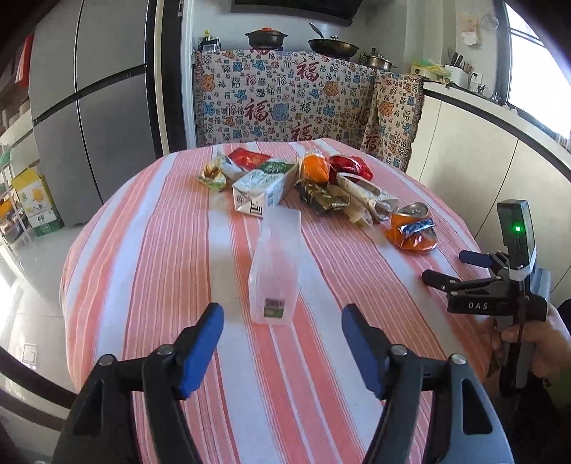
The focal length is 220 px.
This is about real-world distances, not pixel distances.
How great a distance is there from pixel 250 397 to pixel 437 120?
3.721ft

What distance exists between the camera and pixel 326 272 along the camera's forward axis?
0.728ft

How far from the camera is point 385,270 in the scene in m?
0.228

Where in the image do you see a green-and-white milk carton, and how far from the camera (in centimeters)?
(260,189), 25.9 centimeters

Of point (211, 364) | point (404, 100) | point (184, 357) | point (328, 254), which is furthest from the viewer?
point (404, 100)

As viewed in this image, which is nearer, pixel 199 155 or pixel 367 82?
pixel 199 155

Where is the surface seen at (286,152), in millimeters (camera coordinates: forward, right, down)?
(475, 11, -219)

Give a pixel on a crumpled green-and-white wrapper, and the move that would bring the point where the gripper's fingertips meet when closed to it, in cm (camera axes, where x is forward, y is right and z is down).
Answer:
[213,175], offset (18.8, -10.6, -14.7)

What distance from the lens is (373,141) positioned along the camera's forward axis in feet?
3.578

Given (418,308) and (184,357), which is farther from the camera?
(418,308)

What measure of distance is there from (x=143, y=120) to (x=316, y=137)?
90.2 cm

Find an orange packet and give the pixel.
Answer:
(316, 167)

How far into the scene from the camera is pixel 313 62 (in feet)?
2.553

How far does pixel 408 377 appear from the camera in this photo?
0.182ft

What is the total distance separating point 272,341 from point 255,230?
0.463 ft

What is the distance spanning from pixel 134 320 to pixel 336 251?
0.737 ft

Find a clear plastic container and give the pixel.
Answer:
[274, 271]

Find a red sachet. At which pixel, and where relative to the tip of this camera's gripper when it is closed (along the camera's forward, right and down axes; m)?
[249, 158], offset (0.249, -0.058, -0.197)

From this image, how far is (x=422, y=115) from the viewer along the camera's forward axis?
748 millimetres

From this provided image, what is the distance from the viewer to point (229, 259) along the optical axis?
8.92 inches

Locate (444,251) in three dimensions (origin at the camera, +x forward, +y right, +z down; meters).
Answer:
(0.260, 0.244, 0.007)

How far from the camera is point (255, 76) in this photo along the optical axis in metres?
0.785
